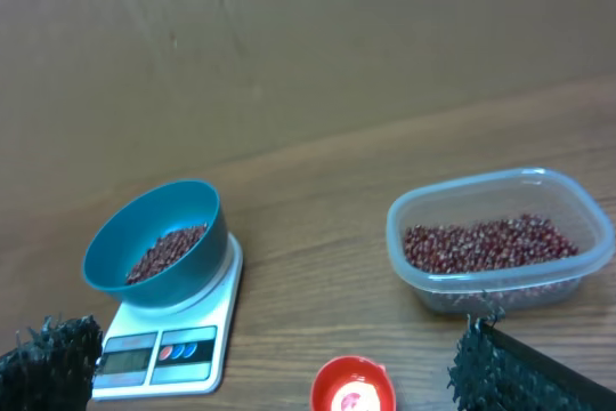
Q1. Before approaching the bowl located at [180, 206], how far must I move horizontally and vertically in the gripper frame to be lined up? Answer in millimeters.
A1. left 137; down 134

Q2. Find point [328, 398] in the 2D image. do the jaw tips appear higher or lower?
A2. higher

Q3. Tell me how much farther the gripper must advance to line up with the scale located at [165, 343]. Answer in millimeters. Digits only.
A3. 221

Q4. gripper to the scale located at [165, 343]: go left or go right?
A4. left

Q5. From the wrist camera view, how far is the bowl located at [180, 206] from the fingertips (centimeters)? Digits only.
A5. 41.6

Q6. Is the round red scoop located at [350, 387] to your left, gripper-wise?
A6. no

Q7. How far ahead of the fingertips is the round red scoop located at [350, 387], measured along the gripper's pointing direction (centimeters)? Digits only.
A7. 13.6

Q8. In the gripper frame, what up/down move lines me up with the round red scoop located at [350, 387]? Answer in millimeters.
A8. down 185

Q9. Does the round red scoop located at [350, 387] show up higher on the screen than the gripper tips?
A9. no

